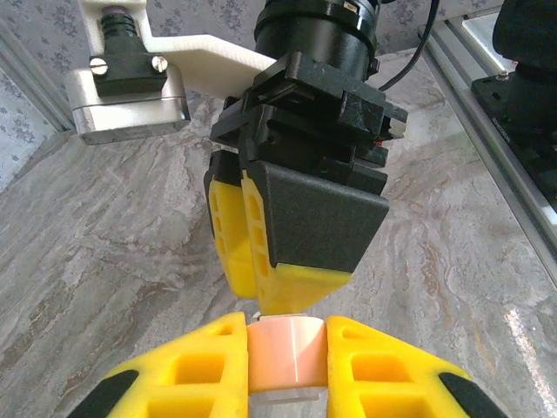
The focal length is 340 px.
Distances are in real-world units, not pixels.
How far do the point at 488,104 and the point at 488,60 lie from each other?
117 millimetres

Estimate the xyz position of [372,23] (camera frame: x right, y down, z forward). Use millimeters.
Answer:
(42, -87, 159)

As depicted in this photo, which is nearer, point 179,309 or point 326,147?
point 326,147

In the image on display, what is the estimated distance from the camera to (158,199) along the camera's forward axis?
0.449 m

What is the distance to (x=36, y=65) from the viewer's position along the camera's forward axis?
0.648 meters

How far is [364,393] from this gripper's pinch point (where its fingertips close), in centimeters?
3.8

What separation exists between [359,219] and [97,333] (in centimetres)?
31.1

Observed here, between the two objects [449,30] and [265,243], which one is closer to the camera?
[265,243]

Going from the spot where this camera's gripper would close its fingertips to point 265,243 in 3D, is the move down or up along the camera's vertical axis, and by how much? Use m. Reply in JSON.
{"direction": "up", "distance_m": 0.022}

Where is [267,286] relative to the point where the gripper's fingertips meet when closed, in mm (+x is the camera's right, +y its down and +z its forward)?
(-7, -5, 42)

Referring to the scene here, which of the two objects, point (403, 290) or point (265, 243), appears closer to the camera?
point (265, 243)

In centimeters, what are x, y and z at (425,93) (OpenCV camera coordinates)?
(19.1, -15.5, 45.5)

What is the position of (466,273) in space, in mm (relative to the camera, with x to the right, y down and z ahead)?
(151, 52, 279)

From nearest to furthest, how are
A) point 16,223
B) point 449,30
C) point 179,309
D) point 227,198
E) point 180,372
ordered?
point 180,372, point 227,198, point 179,309, point 16,223, point 449,30

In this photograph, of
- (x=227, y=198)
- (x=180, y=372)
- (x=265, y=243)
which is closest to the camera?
(x=180, y=372)

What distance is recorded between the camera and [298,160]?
0.427 feet

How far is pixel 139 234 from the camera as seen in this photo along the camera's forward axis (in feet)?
1.356

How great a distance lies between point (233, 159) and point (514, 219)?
0.864 feet

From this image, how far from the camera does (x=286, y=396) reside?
0.077m

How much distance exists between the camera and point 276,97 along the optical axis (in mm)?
127

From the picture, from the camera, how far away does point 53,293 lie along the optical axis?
38.4 cm

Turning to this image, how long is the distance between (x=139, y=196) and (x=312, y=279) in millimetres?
395

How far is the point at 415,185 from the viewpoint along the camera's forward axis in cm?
35.4

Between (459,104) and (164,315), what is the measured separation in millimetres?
419

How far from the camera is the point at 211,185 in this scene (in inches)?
7.23

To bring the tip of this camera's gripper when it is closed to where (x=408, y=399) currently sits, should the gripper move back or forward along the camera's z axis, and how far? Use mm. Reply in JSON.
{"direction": "back", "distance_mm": 37}

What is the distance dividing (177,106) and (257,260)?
67 mm
